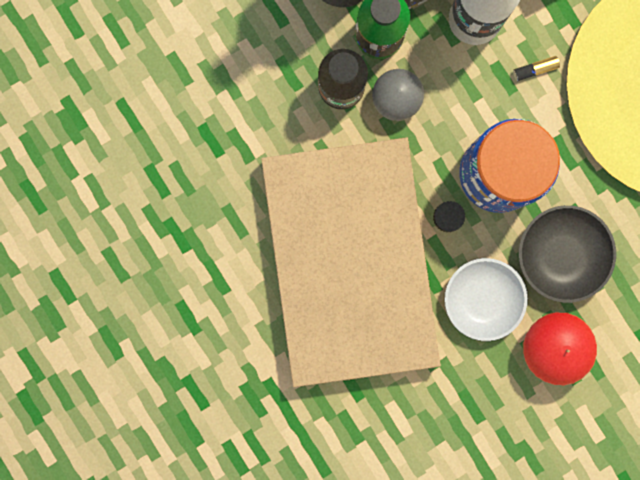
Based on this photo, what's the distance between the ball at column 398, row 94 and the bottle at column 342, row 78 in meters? 0.09 m
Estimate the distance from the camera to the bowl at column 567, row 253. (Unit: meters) 1.36 m
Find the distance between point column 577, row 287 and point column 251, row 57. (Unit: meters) 0.44 m
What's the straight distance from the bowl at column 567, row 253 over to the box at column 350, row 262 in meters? 0.24 m
